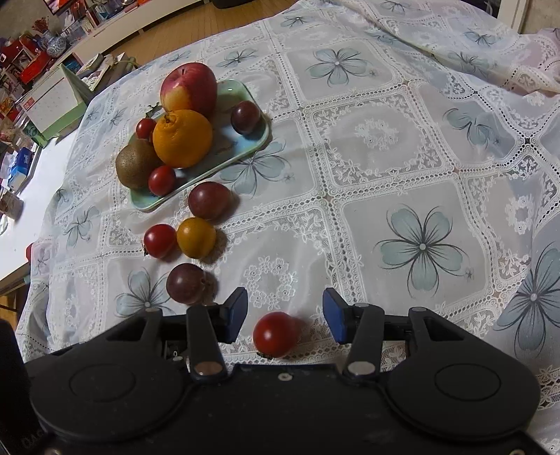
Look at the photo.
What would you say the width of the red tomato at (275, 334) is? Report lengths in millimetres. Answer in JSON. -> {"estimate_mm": 34}
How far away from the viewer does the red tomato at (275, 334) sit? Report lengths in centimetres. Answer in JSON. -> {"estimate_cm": 17.4}
